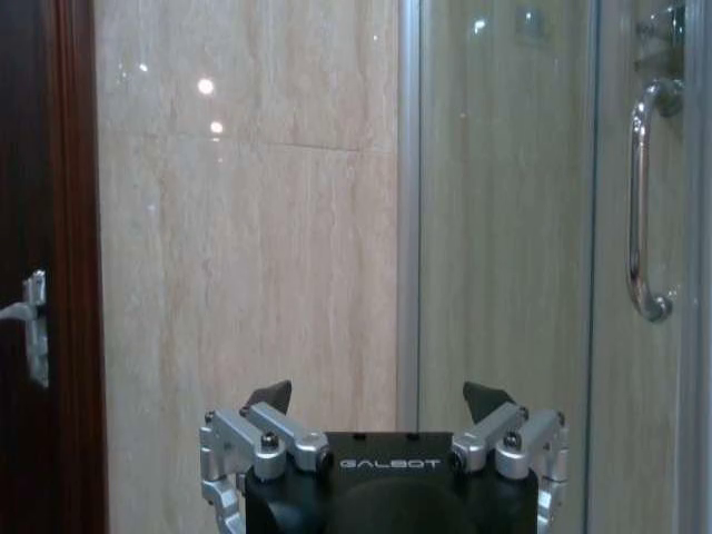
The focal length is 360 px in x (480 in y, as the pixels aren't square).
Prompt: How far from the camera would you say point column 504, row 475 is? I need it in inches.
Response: ~4.7in

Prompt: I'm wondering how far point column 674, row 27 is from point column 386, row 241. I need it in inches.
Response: ~17.8in

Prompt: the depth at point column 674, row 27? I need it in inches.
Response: ~12.2in

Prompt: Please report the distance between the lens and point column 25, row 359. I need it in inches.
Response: ~23.5in

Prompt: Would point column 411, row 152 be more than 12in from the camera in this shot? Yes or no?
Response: yes

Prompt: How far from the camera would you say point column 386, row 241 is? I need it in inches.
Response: ~27.1in

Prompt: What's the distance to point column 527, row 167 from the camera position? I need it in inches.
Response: ~17.1in

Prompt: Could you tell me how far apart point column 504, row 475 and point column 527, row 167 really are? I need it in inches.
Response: ~15.0in

